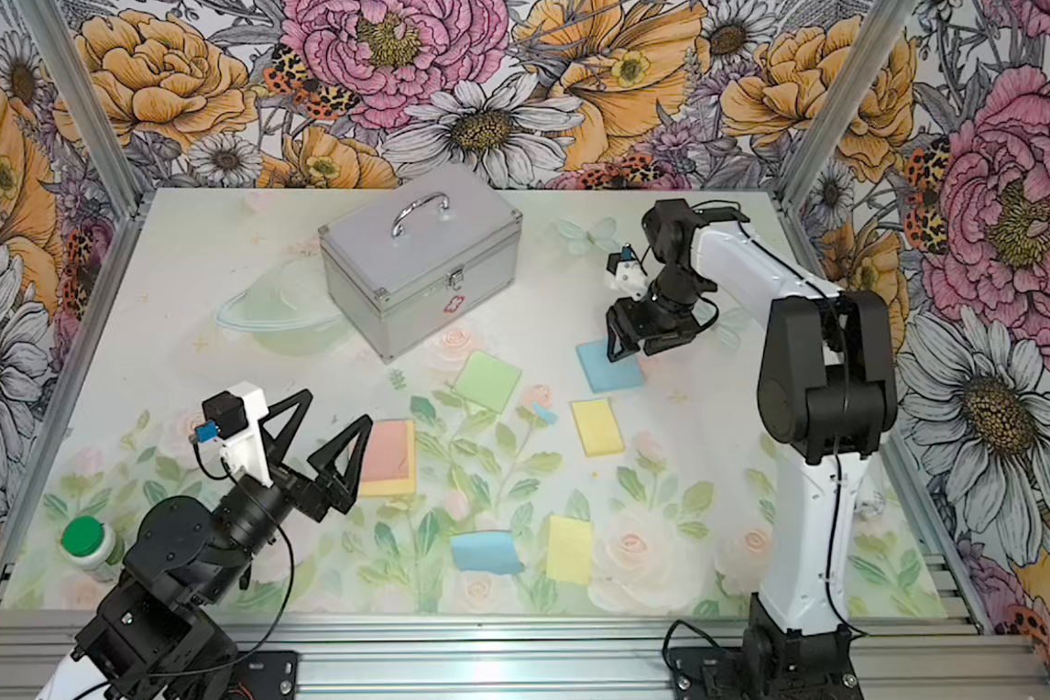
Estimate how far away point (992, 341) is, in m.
0.838
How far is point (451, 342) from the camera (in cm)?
104.9
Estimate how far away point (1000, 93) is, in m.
0.824
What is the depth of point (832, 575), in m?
0.630
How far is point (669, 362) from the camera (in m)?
1.007
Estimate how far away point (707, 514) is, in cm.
89.0
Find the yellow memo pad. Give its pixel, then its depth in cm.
(570, 555), 85.1 cm
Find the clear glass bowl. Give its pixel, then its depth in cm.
(295, 311), 108.0 cm
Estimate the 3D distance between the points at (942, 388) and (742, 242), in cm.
45.4
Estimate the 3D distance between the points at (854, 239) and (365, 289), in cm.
78.5
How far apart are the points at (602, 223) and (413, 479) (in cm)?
57.1
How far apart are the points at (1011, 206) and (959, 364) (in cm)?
21.3
